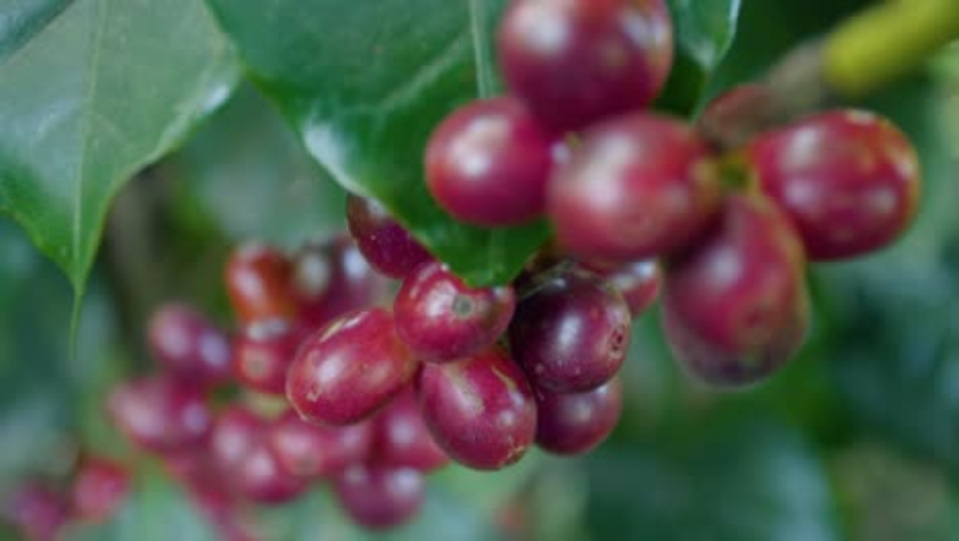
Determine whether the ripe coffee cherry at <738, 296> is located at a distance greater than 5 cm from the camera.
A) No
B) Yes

B

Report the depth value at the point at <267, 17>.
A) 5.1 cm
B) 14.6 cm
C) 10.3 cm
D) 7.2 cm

B

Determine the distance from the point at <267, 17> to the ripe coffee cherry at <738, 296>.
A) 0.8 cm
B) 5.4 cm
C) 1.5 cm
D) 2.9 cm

B

